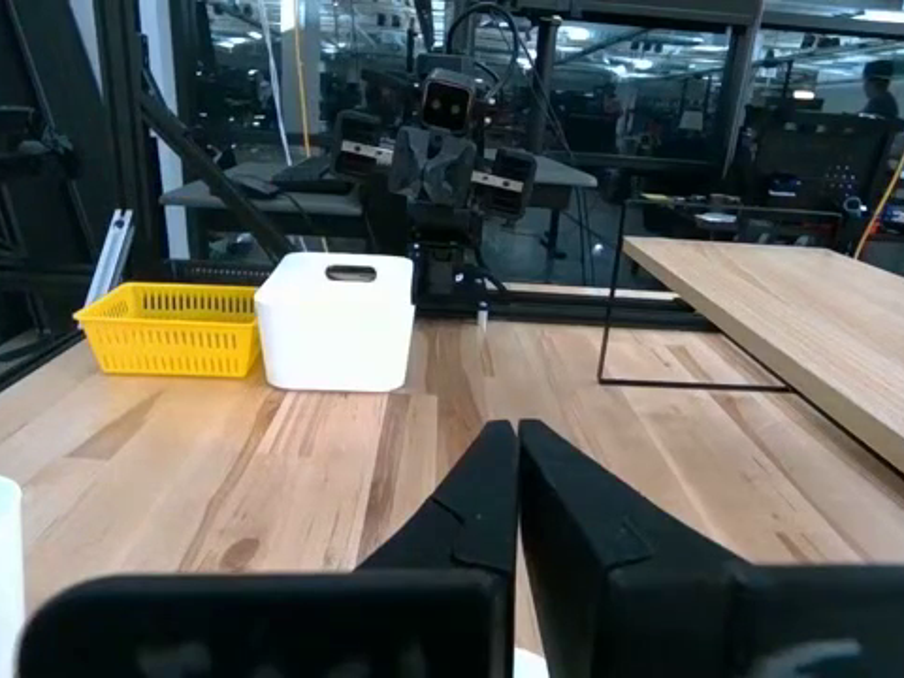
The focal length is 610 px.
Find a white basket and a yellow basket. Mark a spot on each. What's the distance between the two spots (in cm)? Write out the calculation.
White basket: at (334, 317), depth ~ 51.1 cm
Yellow basket: at (162, 328), depth ~ 53.3 cm
Offset across the image ~ 15.6 cm
Depth offset = 53.3 - 51.1 = 2.2 cm
Distance = sqrt(offset across the image**2 + depth offset**2) = sqrt(15.6**2 + 2.2**2) = 15.8 cm
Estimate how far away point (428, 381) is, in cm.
58.7
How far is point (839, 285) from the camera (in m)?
0.439
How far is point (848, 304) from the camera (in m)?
0.391
